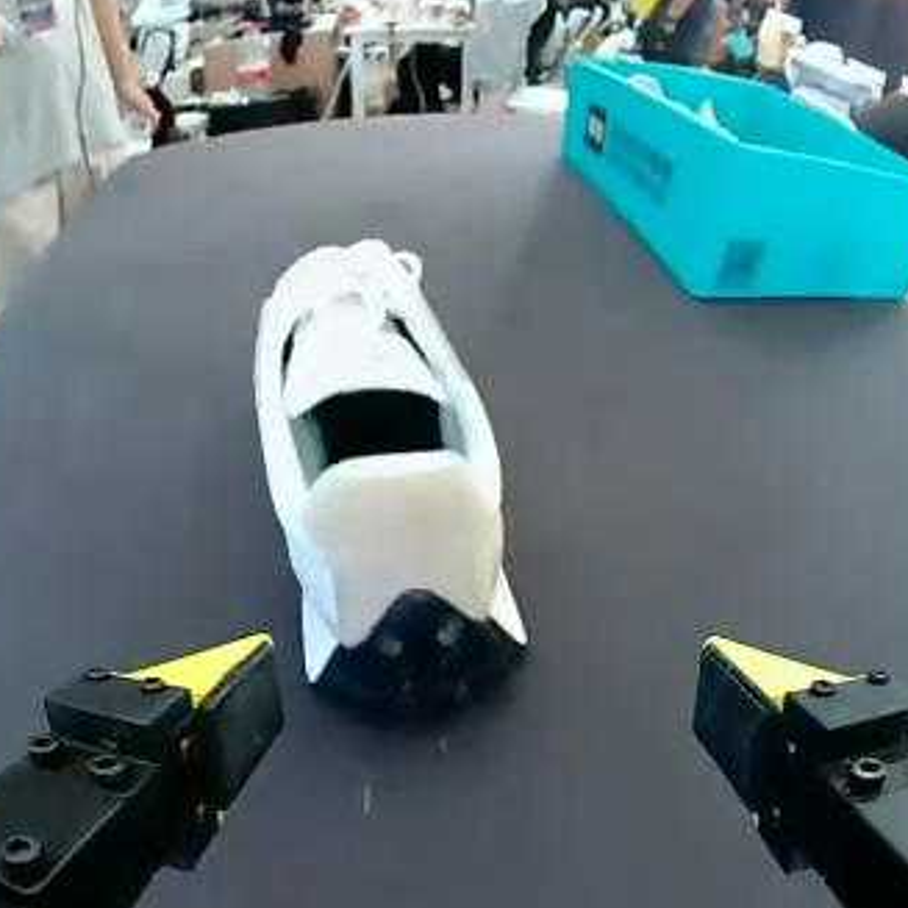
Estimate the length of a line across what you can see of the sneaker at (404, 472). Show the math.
Physical size ~ 8.7 cm
Edge pixels: (270, 500), (498, 454)
Apparent size = sqrt((498 - 270)**2 + (500 - 454)**2) = 233 px
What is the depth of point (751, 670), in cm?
8.6
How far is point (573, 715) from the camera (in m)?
0.224
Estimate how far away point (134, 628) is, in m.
0.232
